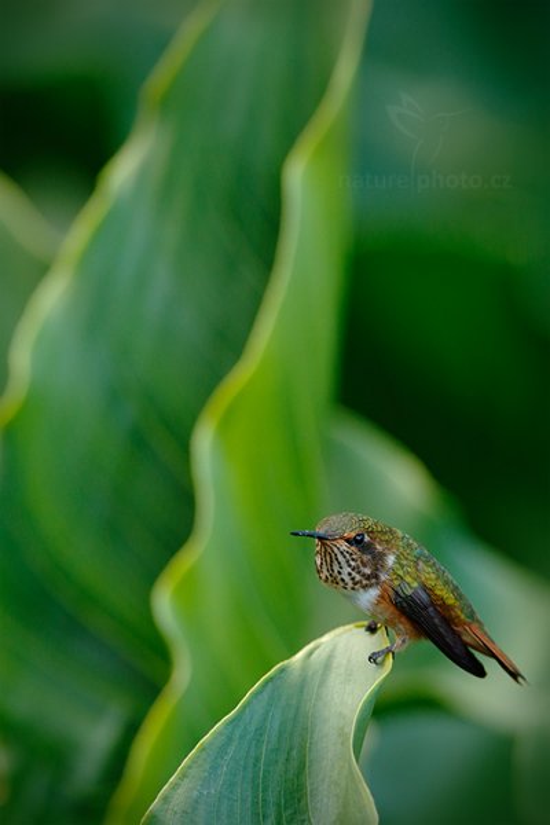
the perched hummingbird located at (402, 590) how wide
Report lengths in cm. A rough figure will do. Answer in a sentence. The true width of the perched hummingbird located at (402, 590) is 3 cm.
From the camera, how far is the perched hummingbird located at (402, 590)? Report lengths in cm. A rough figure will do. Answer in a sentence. The depth of the perched hummingbird located at (402, 590) is 48 cm.
